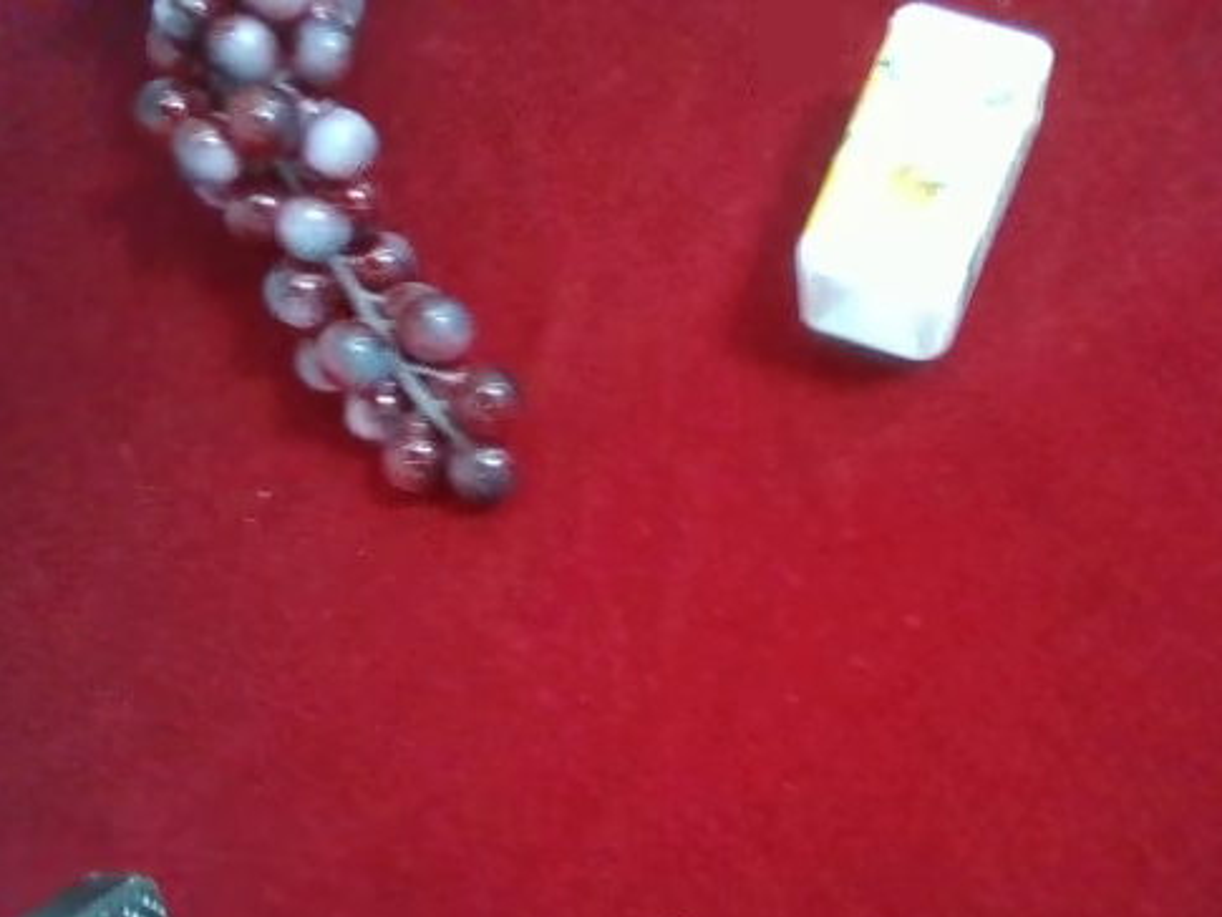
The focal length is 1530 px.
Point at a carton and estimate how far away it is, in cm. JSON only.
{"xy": [925, 180], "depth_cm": 39.0}
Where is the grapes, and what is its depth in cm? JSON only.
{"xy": [321, 243], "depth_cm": 40.5}
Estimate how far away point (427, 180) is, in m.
0.451
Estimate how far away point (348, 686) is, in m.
0.410
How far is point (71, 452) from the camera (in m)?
0.436
